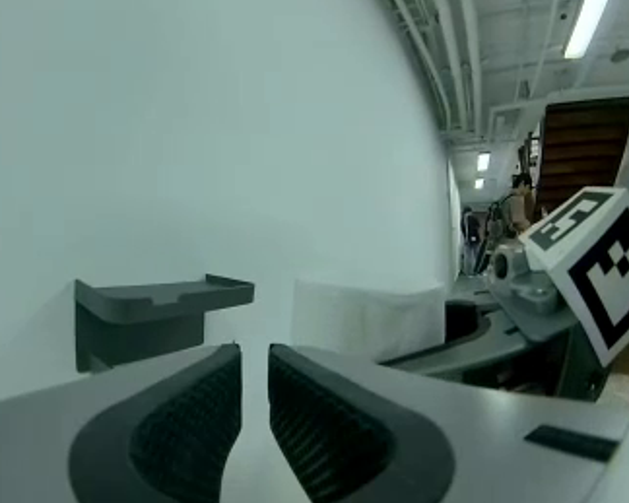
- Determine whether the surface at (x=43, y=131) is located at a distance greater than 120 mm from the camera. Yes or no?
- yes
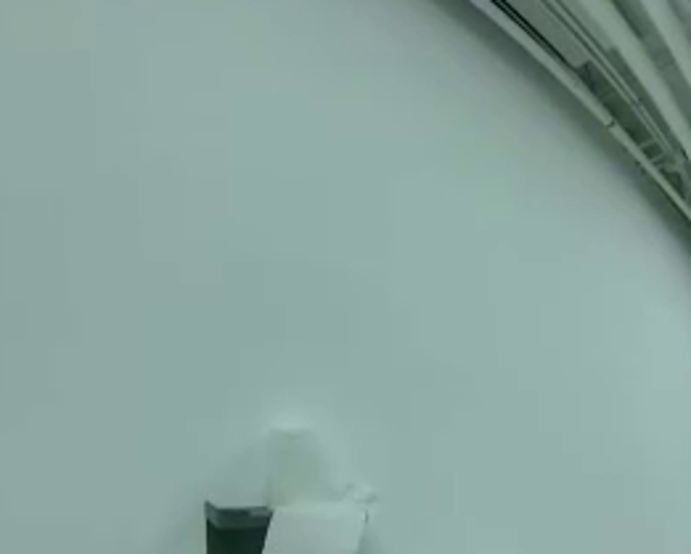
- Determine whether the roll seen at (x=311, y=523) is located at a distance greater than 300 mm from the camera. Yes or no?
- yes
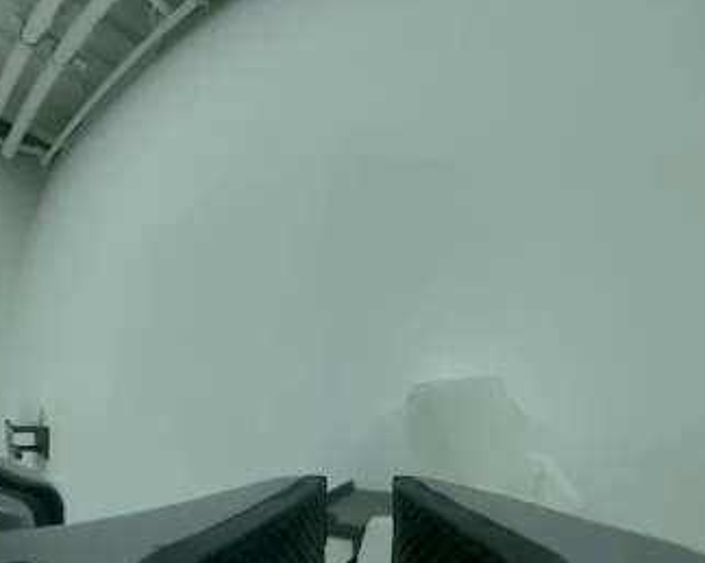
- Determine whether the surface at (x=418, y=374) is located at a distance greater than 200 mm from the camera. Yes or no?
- yes
